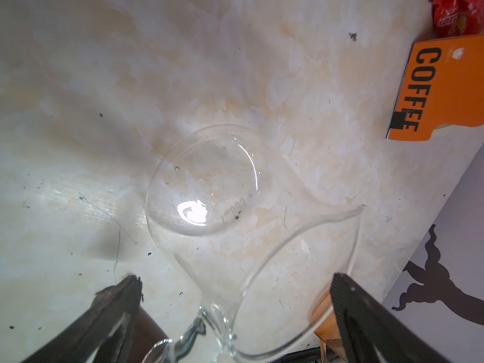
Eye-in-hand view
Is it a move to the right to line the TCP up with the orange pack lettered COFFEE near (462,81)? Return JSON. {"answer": true}
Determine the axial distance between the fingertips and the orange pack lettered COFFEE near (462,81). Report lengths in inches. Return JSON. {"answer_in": 6.6}
